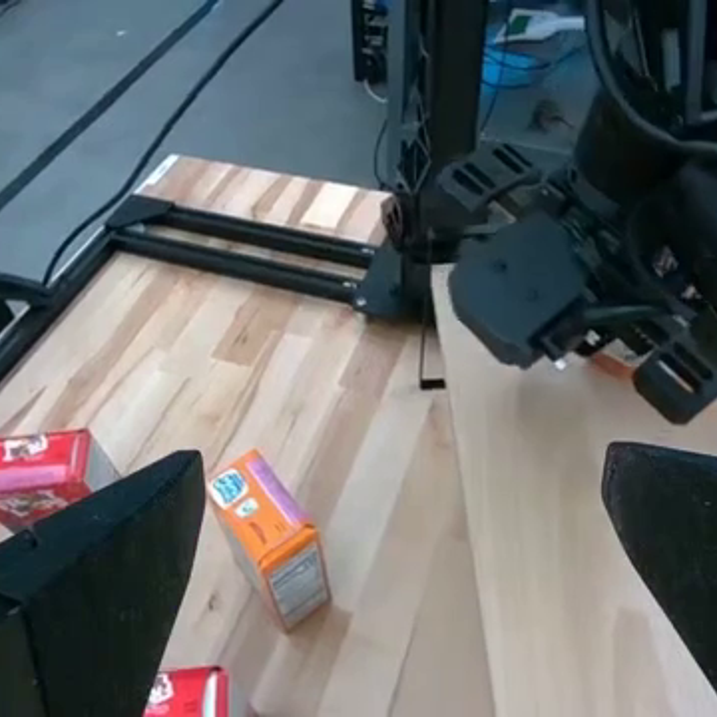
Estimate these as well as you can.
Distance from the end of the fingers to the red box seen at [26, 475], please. Approximately 37.3 cm
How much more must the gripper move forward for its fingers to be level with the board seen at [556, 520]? Approximately 20.3 cm
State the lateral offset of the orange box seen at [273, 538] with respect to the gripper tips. Left: 5.1 cm
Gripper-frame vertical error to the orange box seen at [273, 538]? Down: 16.9 cm
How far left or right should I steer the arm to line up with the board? Right: 10.5 cm
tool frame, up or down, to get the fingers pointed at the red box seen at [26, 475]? Down
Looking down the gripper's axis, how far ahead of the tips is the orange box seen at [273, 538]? Approximately 22.3 cm
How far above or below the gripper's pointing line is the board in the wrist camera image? Down: 14.4 cm
